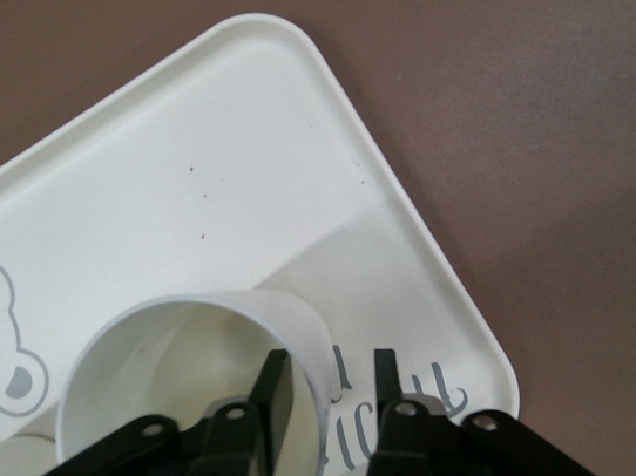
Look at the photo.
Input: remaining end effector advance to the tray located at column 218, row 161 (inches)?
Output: 2.2 in
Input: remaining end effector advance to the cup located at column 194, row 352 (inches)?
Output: 1.2 in
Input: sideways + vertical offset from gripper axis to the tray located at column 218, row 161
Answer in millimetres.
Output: 54 mm left, 76 mm up
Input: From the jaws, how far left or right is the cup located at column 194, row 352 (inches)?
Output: 2.4 in left
